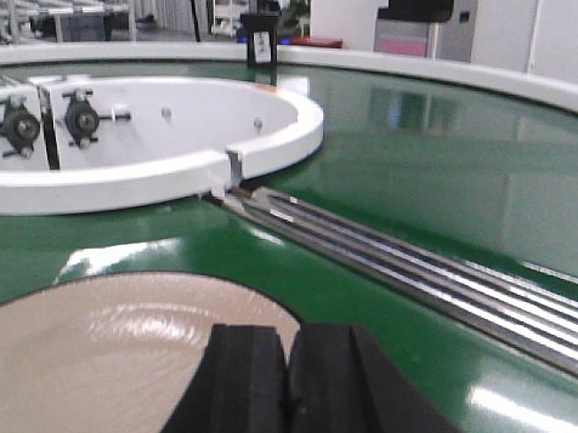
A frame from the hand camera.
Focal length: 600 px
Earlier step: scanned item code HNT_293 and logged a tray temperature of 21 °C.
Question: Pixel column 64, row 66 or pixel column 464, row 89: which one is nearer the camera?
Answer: pixel column 464, row 89

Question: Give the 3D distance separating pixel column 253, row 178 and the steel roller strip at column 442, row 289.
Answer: 0.316 metres

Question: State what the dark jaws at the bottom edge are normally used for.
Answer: Gripping and holding objects

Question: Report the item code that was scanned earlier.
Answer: The scanned item code was HNT_293.

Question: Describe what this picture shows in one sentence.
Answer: A dark gripper points toward a glossy green surface with a beige rounded object, parallel metal strips and a curved white-walled structure behind.

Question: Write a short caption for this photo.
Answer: Gripper above a green surface

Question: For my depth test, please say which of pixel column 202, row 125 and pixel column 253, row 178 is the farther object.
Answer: pixel column 202, row 125

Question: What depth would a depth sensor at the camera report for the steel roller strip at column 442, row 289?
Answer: 0.495 metres

